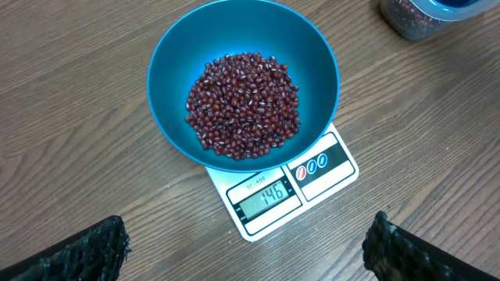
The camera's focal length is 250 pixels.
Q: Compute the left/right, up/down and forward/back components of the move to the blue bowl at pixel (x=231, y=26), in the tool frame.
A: 0.8 in left / 2.5 in up / 8.8 in forward.
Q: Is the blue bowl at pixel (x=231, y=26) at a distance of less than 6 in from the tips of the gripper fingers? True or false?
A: False.
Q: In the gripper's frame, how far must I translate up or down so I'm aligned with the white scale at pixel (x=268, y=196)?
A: 4.1 in down.
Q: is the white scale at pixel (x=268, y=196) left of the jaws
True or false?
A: False.
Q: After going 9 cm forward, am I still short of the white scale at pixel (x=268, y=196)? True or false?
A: True.
